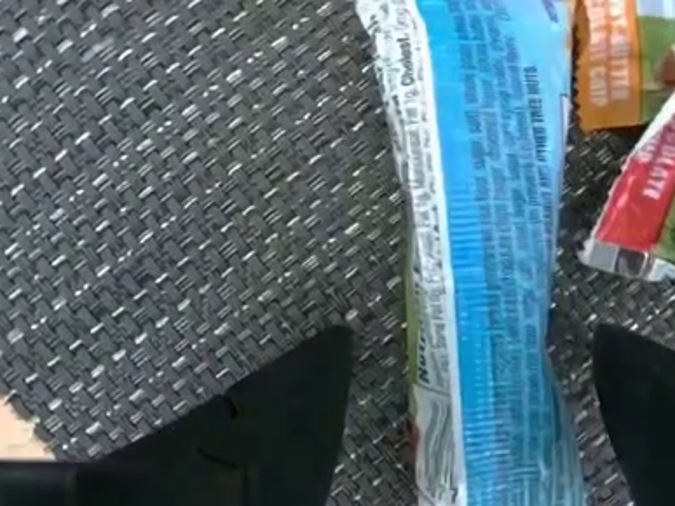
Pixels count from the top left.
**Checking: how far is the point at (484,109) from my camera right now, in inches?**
3.4 in

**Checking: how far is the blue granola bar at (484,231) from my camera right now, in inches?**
3.4 in

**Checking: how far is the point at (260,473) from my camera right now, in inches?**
2.6 in

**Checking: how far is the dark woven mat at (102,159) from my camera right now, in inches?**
4.2 in

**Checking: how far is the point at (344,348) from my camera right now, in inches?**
3.9 in

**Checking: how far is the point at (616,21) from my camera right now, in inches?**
3.6 in

